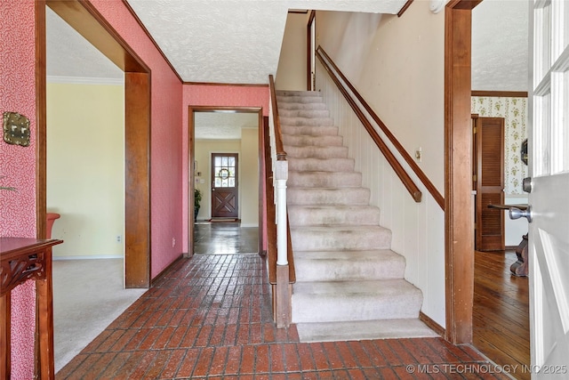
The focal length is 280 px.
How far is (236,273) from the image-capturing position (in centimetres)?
330

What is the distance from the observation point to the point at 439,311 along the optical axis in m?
1.92

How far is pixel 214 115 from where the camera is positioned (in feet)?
19.9

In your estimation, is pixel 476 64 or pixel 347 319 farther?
pixel 476 64

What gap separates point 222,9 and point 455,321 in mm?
2966

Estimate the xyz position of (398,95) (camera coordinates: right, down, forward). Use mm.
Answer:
(1000, -825, 2471)

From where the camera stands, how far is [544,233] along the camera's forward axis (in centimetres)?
87

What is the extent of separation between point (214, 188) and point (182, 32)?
691 centimetres

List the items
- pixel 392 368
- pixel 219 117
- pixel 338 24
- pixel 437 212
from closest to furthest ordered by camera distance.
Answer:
pixel 392 368 < pixel 437 212 < pixel 338 24 < pixel 219 117

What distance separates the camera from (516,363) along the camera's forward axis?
5.28 ft

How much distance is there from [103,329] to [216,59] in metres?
2.96

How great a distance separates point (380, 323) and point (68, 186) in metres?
4.49

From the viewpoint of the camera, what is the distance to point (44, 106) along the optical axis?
1.46 m

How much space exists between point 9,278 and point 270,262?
1.49 metres

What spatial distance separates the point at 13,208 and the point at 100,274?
2.42 m

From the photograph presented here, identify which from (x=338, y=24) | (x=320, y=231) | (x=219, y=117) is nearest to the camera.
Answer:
(x=320, y=231)

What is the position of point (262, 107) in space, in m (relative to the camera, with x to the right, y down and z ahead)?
(-0.34, -1.27, 4.34)

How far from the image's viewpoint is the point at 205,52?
10.6 feet

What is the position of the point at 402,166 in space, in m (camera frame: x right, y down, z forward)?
(0.99, -0.19, 2.36)

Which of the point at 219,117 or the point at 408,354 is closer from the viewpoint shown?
the point at 408,354

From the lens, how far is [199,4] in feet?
7.73

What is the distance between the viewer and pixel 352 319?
2.09 m

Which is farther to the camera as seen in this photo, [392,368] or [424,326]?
[424,326]
